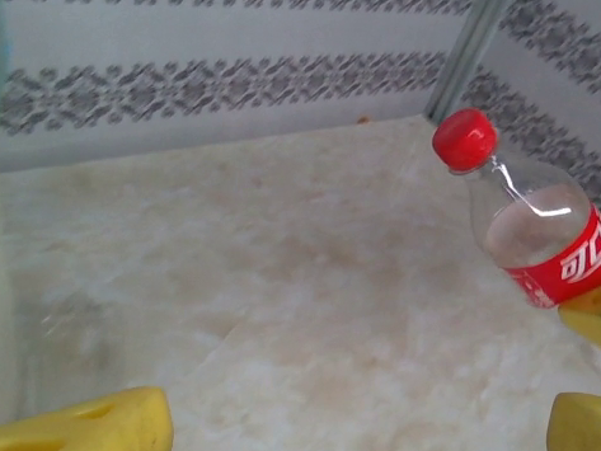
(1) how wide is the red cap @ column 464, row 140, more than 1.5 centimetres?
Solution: Yes.
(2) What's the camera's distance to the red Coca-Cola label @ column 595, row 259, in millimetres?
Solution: 270
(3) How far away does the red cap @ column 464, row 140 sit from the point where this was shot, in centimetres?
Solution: 24.5
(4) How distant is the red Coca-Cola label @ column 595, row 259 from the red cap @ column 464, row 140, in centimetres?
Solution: 10.0
